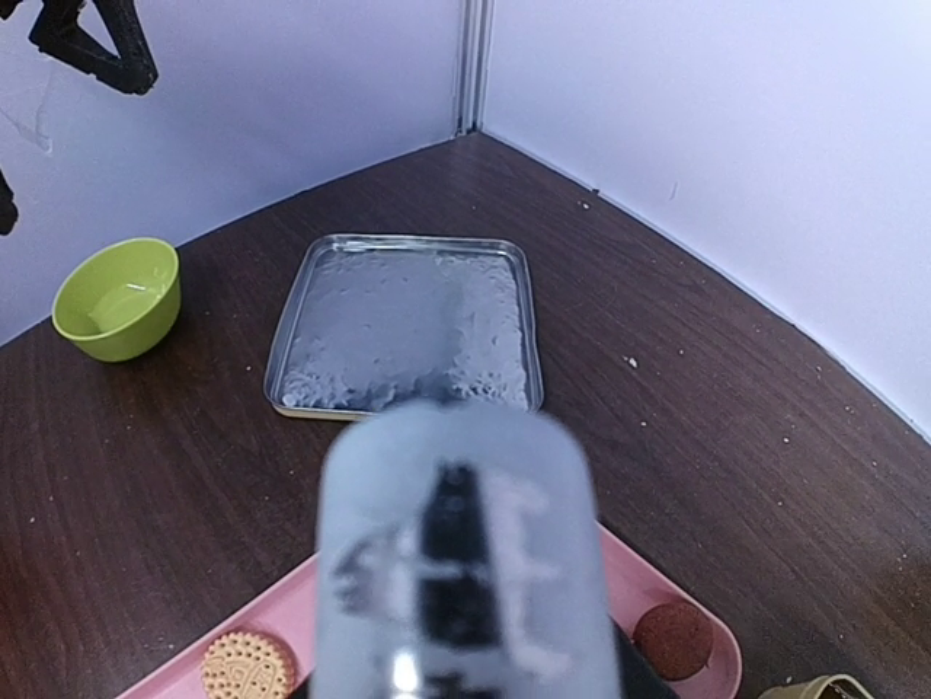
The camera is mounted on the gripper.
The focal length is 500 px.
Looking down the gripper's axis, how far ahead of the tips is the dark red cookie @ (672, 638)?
Ignoring sideways offset, the dark red cookie @ (672, 638) is ahead of the fingertips along the approach axis by 2.8 inches.
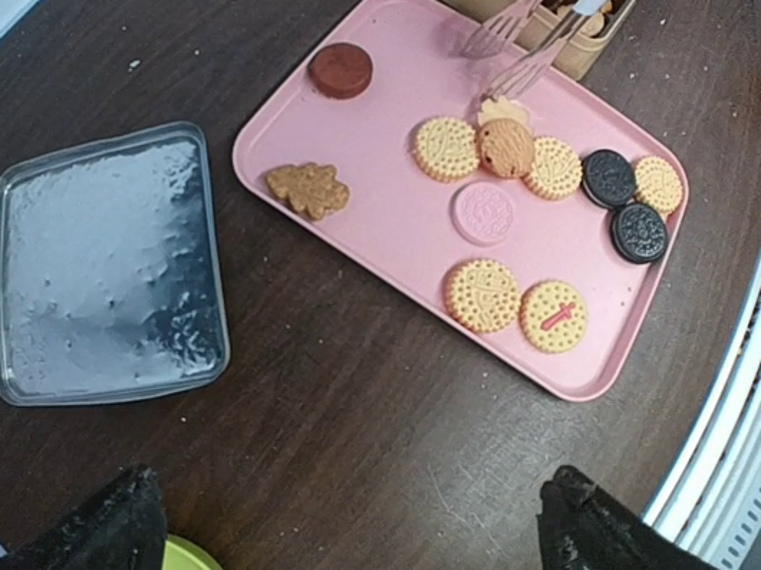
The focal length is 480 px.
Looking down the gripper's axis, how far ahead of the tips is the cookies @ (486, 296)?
Ignoring sideways offset, the cookies @ (486, 296) is ahead of the fingertips along the approach axis by 7.7 inches.
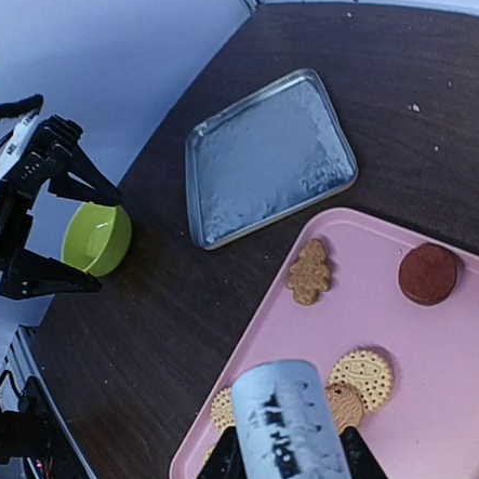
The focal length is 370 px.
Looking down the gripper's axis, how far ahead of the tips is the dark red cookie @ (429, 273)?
Ignoring sideways offset, the dark red cookie @ (429, 273) is ahead of the fingertips along the approach axis by 6.3 inches.
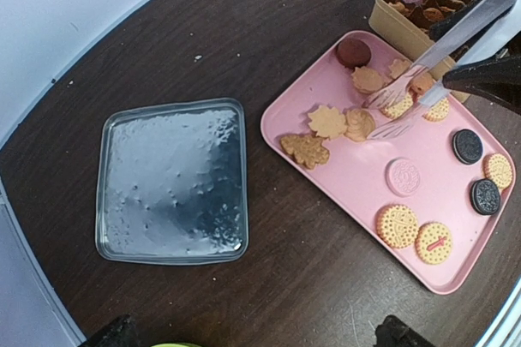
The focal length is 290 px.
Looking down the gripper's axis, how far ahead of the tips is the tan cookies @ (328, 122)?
Ignoring sideways offset, the tan cookies @ (328, 122) is ahead of the fingertips along the approach axis by 9.9 inches.
